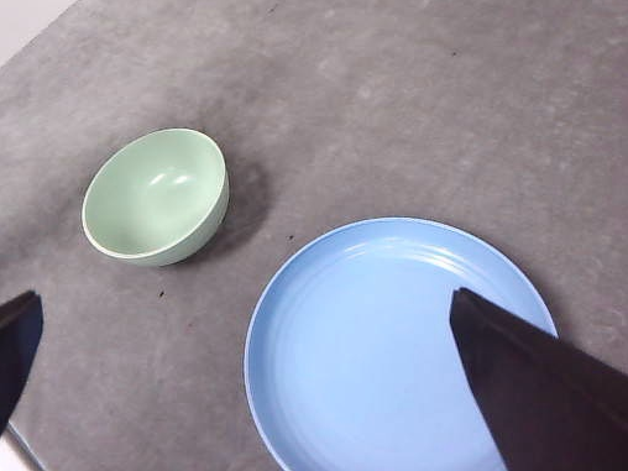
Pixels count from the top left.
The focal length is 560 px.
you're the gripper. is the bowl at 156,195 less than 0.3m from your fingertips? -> No.
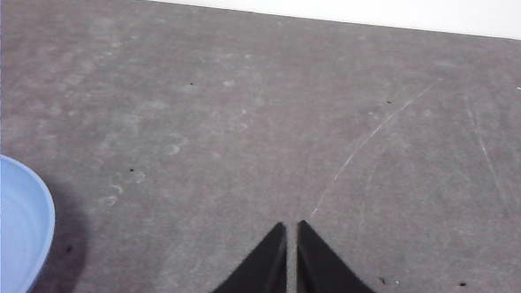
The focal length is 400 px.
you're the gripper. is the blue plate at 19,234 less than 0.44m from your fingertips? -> Yes.
